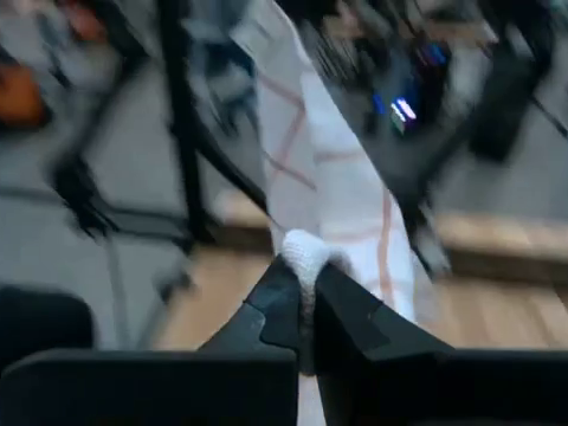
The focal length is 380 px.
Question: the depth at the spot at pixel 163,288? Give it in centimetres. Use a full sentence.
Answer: The camera is separated from the spot at pixel 163,288 by 65.4cm.

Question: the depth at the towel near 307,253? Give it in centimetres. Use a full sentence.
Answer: The camera is separated from the towel near 307,253 by 9.6cm.

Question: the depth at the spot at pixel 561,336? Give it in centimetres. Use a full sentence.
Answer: The camera is separated from the spot at pixel 561,336 by 58.8cm.

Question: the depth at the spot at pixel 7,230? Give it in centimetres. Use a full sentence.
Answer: The camera is separated from the spot at pixel 7,230 by 198.1cm.

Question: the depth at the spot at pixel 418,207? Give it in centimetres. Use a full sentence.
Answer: The camera is separated from the spot at pixel 418,207 by 60.0cm.

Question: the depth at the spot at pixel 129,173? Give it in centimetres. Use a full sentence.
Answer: The camera is separated from the spot at pixel 129,173 by 255.8cm.

